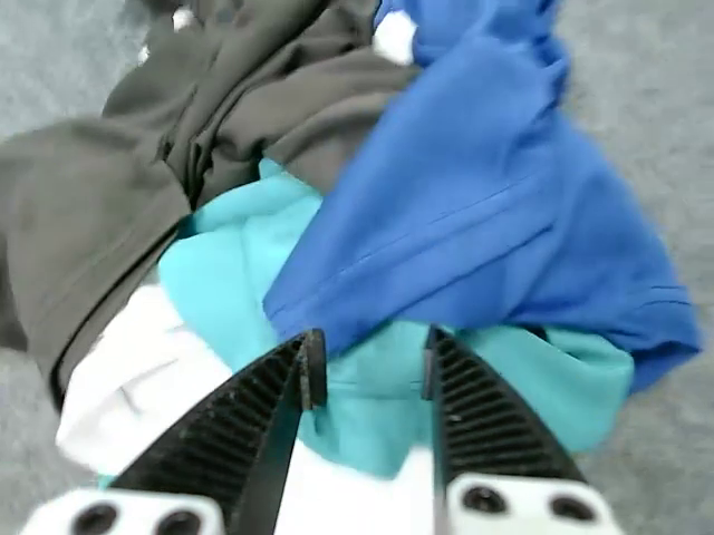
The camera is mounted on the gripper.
Query: Determine whether point (x=505, y=444) or point (x=374, y=314) is closer to the camera.
a) point (x=505, y=444)
b) point (x=374, y=314)
Result: a)
Query: Determine whether point (x=511, y=294) or point (x=509, y=515) is closer to the camera.
a) point (x=511, y=294)
b) point (x=509, y=515)
Result: b)
Query: How far from point (x=509, y=515) is point (x=93, y=507)?
a) 5.9 centimetres
b) 4.2 centimetres
c) 8.4 centimetres
d) 3.0 centimetres
Result: a)
Query: Find the distance between point (x=93, y=507) and the camera.
a) 4.5 centimetres
b) 7.2 centimetres
c) 2.8 centimetres
Result: b)
Query: Report the depth value at point (x=232, y=459).
a) 8.7 centimetres
b) 14.0 centimetres
Result: a)
Query: Point (x=485, y=503) — depth?
a) 4.9 centimetres
b) 7.5 centimetres
Result: b)
